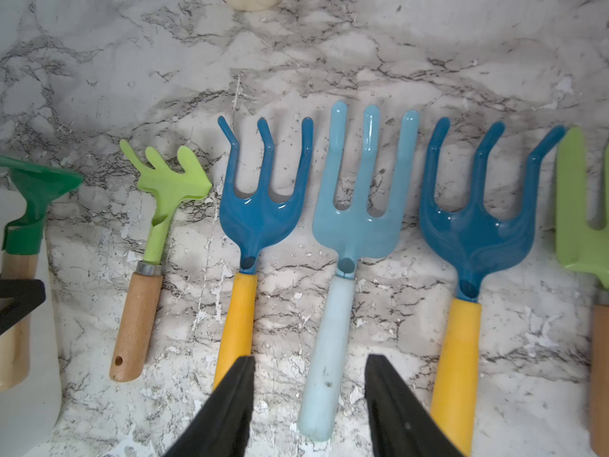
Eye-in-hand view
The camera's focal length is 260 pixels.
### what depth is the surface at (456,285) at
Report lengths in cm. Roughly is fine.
roughly 18 cm

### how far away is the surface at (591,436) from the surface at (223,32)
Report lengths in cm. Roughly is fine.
roughly 37 cm

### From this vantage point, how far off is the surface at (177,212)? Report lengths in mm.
roughly 224 mm

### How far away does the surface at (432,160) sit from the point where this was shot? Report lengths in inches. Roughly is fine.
roughly 7 in

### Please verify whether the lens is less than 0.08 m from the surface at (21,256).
no

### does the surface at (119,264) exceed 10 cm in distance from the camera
yes

